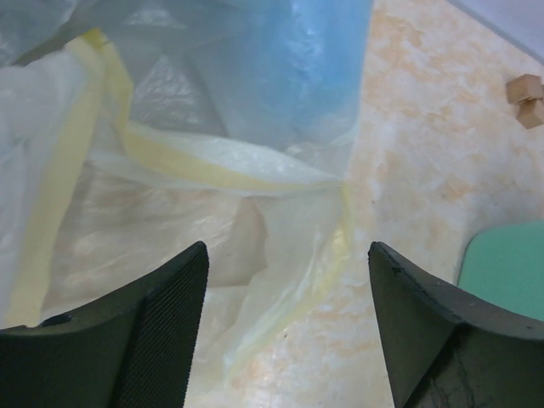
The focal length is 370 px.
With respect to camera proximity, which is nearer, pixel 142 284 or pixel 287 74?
pixel 142 284

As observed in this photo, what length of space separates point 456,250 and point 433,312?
38.2 centimetres

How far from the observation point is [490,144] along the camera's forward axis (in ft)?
1.52

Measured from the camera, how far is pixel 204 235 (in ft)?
1.07

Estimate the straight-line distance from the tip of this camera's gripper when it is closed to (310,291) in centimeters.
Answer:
12.6

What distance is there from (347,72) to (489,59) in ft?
1.11

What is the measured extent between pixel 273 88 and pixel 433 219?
0.836 ft

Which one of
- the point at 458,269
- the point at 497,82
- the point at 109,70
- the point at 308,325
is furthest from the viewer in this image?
the point at 497,82

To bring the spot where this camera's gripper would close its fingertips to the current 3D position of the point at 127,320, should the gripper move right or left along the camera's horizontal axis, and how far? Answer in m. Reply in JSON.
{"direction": "left", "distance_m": 0.037}

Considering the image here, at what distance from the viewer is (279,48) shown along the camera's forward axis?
0.26m

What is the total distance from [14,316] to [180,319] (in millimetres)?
117

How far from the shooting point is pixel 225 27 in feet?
0.86

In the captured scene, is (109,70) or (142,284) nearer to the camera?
(142,284)

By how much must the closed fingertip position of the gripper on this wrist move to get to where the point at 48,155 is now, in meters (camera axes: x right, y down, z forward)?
(-0.116, -0.043, 0.035)

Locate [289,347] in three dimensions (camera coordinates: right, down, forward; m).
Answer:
(0.016, 0.132, 0.337)

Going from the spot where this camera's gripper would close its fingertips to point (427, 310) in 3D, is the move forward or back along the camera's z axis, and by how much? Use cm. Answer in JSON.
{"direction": "back", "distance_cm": 6.3}

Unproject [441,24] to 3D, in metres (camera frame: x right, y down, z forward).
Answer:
(0.221, -0.235, 0.465)

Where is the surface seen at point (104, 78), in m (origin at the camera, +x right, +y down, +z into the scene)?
(-0.103, -0.078, 0.232)

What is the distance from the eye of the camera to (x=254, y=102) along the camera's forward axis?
28.0 centimetres

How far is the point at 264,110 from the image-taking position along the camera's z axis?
11.09 inches

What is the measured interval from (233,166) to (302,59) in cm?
9.1

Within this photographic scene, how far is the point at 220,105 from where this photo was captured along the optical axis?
0.29 meters

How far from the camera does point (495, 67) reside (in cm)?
48.8

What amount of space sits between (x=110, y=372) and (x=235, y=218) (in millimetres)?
268

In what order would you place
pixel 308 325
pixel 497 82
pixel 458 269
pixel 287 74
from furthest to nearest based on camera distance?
1. pixel 497 82
2. pixel 458 269
3. pixel 308 325
4. pixel 287 74

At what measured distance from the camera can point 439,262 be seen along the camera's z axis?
40.8cm

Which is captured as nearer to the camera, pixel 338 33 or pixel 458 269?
pixel 338 33
